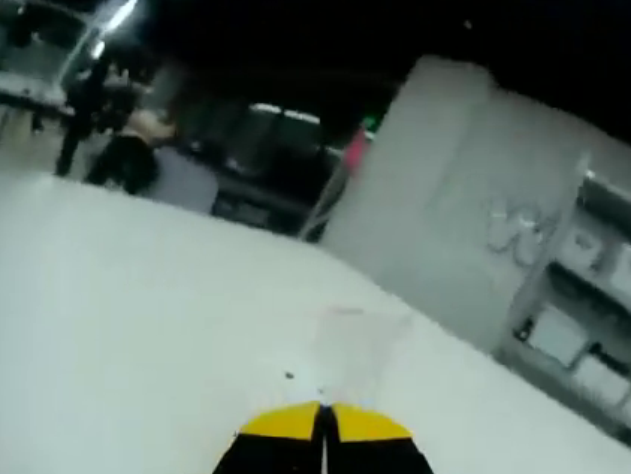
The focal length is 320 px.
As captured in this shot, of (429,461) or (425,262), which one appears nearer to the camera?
(429,461)

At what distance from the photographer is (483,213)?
2057mm

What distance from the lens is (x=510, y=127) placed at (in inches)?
80.68

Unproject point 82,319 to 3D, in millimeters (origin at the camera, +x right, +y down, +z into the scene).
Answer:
(-181, 60, 192)

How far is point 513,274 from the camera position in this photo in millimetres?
1851

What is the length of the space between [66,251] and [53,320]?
11.8 centimetres

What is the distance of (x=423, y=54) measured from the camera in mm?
2490

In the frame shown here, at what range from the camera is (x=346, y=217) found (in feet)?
8.511

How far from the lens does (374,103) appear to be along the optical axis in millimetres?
2822

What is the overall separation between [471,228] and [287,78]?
8.576 ft

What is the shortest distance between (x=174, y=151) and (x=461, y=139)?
225.5cm

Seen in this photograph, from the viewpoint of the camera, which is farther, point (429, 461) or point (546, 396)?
point (546, 396)

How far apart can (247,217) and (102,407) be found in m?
2.087

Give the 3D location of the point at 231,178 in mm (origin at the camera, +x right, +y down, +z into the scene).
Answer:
(-562, -394, 2048)

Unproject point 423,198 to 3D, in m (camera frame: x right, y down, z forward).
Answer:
(0.824, -0.303, 2.311)

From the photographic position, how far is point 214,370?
22.8 cm

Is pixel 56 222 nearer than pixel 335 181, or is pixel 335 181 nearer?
pixel 56 222

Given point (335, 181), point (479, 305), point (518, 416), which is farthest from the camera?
point (335, 181)

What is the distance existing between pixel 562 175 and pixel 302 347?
2.397 m

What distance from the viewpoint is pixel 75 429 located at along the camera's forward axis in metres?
0.109

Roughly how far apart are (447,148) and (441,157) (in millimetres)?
91

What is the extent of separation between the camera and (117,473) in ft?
0.332

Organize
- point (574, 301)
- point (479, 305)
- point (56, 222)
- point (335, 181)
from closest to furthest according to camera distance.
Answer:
point (56, 222), point (574, 301), point (479, 305), point (335, 181)
